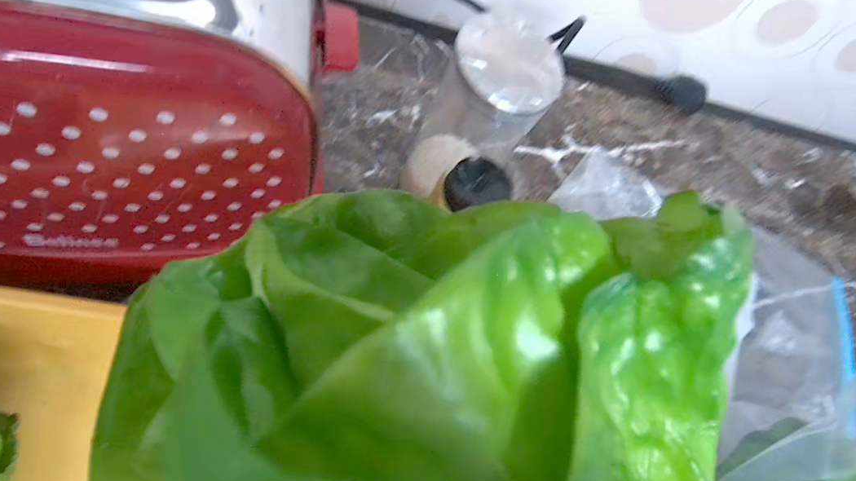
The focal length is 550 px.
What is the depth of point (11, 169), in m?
0.241
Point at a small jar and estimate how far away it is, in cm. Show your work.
Pixel: (500, 88)
Edge pixels: (437, 91), (531, 128)
Size in the image = sqrt((531 - 437)^2 + (128 - 91)^2) = 101 px
Real size ≈ 6.2 cm
Distance = focal length * real size / size in the image = 550 * 6.2 / 101 = 33.8 cm
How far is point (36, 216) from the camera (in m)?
0.277
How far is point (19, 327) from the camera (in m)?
0.283
